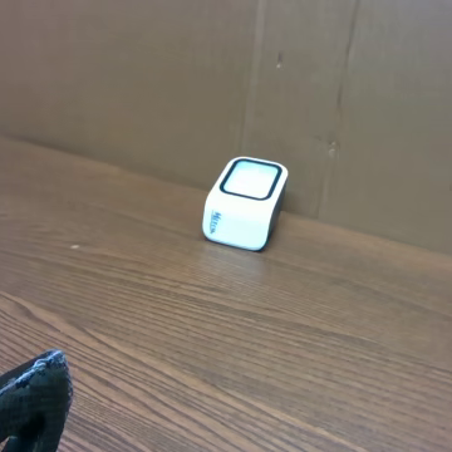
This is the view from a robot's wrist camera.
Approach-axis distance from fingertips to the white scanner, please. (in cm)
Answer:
41.4 centimetres
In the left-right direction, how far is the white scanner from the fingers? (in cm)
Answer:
left 2.9 centimetres
